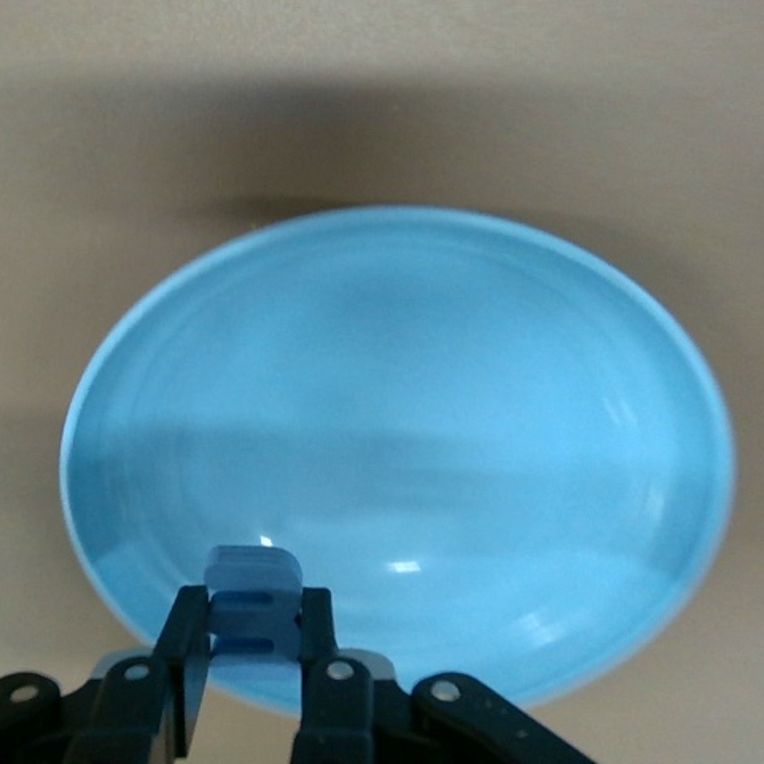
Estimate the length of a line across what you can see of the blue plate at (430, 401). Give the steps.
True span ~ 19.0 cm
Edge pixels: (80, 386), (729, 500)
Span in pixels = sqrt((729 - 80)**2 + (500 - 386)**2) = 659 px
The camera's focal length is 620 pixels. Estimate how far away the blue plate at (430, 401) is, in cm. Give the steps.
Distance = focal length * true span / span in pixels = 620 * 19.0 / 659 = 17.9 cm
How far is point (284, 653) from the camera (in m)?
0.15
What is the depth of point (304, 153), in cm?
16.0
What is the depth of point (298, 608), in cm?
14.8
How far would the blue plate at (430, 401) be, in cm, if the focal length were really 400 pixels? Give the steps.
Distance = focal length * true span / span in pixels = 400 * 19.0 / 659 = 11.5 cm
